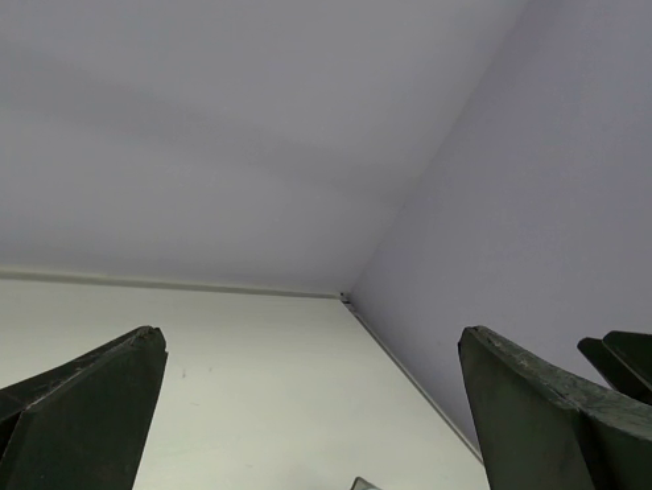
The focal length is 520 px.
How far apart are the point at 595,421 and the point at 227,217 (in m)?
0.85

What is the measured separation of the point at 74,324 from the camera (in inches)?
25.73

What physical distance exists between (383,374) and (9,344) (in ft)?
1.97

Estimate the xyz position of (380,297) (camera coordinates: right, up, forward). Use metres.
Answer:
(0.113, -0.110, 1.064)

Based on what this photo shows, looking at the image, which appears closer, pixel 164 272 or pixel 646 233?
pixel 646 233

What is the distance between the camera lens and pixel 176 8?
0.64m

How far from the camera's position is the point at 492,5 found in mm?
936

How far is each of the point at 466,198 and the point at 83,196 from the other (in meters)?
0.63

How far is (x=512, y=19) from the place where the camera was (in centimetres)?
98.1

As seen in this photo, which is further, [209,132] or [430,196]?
[430,196]

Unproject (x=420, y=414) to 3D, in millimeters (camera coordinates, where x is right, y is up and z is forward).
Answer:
(165, -296, 885)

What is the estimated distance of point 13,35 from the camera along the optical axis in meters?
0.56

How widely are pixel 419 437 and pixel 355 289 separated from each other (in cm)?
38.4

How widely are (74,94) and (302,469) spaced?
1.769ft

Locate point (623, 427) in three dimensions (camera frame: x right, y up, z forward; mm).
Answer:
(42, -26, 71)

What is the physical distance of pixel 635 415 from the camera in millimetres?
78

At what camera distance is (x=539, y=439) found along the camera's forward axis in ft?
0.30

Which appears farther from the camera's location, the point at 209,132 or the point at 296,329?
the point at 296,329

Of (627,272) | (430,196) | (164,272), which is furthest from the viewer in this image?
(430,196)

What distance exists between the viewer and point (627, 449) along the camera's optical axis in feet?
0.21

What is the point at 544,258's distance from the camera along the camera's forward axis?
833 mm

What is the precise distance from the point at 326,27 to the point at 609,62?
43.0cm

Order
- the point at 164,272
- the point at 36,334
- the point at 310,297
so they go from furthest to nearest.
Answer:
1. the point at 310,297
2. the point at 164,272
3. the point at 36,334
